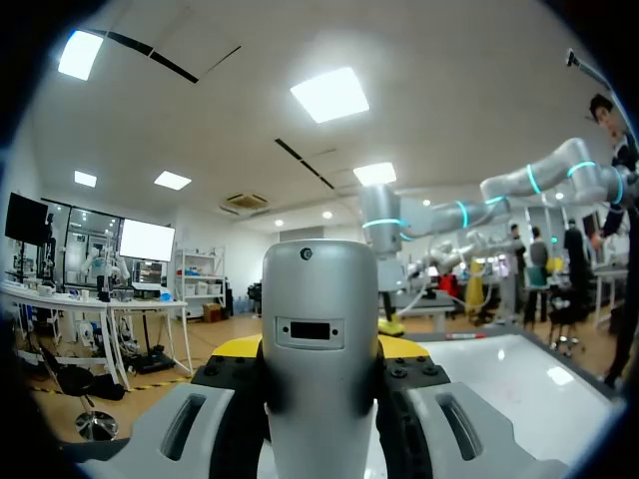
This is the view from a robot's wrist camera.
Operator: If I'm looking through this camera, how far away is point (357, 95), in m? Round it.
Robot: About 1.58 metres.
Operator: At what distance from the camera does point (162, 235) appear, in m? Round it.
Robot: About 1.69 metres.
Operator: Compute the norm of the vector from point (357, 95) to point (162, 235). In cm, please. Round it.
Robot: About 234 centimetres.
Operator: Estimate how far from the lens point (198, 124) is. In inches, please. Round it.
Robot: About 71 inches.
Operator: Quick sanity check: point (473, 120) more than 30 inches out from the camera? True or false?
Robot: True.
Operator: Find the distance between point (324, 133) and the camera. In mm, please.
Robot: About 2296 millimetres.
